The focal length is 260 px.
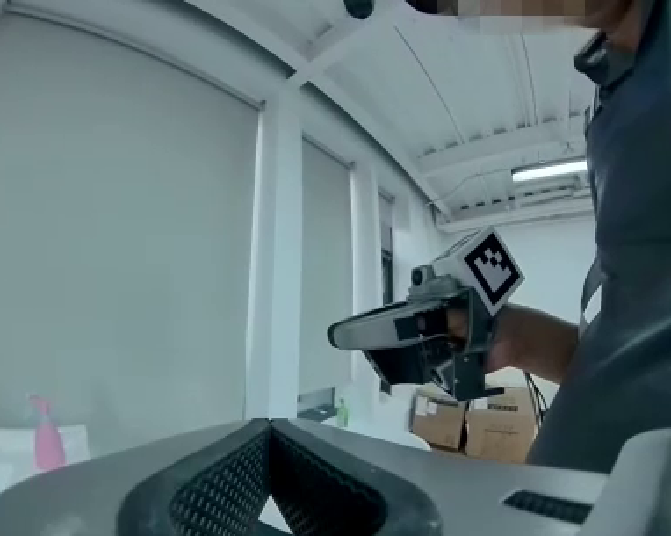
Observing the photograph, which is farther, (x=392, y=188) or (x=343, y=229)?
(x=392, y=188)

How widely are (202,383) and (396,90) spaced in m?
2.406

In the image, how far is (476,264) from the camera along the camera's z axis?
236mm

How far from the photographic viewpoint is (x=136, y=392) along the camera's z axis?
0.798 m

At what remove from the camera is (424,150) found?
2.767 meters

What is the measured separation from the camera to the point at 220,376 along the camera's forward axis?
1.143 m

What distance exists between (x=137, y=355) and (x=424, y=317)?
3.577 feet

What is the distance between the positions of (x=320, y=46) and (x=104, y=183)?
1.462 meters

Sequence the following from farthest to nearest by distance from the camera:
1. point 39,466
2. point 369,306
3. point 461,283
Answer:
point 369,306, point 39,466, point 461,283

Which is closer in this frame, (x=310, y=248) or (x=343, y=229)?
(x=310, y=248)

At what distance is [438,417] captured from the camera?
2.306 m

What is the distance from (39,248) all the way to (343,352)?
1.959m

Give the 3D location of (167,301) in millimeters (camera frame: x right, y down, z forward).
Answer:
(-712, 138, 977)

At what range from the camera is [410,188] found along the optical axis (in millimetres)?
3152

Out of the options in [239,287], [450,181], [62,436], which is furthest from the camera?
[450,181]

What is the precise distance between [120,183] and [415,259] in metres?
2.720

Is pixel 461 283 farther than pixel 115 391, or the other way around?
pixel 115 391

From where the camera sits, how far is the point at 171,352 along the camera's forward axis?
37.60 inches

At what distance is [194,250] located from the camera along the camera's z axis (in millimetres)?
1111

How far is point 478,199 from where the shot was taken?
389.2 centimetres

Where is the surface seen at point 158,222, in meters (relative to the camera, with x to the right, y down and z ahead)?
(-0.756, -0.218, 0.983)

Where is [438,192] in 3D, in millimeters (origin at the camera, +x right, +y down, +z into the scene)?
(1335, -964, 3444)

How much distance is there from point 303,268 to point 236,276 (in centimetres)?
53.0
